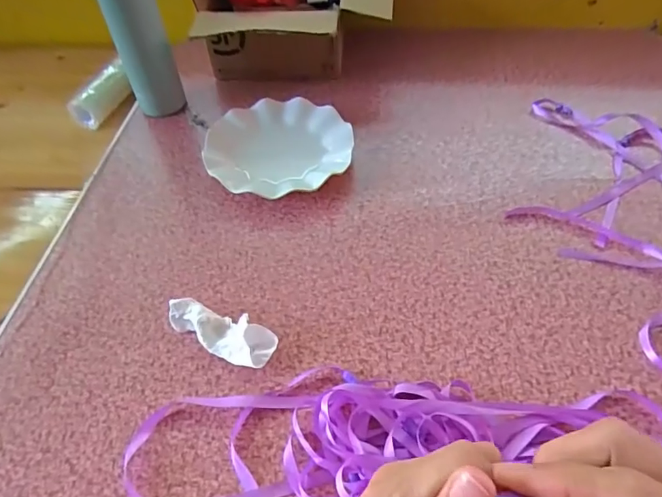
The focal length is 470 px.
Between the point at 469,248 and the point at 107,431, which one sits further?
the point at 469,248

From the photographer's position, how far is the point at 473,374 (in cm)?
40.8

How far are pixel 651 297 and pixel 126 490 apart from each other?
0.49 m

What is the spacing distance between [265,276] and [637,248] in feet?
1.25

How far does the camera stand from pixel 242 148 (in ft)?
1.91

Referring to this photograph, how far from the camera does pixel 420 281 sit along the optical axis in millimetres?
471

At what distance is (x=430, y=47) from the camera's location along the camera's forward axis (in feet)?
2.46

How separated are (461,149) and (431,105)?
0.10 m

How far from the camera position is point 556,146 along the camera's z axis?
1.952 feet

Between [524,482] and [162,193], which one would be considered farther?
[162,193]

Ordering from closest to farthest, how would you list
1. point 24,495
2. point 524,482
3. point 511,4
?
point 524,482 → point 24,495 → point 511,4

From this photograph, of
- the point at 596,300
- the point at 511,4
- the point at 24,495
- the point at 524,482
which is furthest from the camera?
the point at 511,4

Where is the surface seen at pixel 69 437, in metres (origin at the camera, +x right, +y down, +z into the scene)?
(-0.215, 0.155, 0.379)

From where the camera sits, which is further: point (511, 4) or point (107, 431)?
point (511, 4)

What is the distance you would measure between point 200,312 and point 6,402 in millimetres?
180

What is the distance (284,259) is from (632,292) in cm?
34.0

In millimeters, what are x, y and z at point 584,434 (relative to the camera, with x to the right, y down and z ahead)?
(108, 79, 202)

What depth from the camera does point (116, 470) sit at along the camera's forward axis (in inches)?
14.29

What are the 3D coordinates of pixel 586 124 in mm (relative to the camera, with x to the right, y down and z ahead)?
(327, -159, 608)

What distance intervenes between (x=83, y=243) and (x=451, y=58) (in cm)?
58.4

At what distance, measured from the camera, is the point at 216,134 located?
58.5 centimetres

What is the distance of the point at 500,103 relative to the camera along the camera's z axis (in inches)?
25.88

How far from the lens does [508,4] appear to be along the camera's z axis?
2.447ft
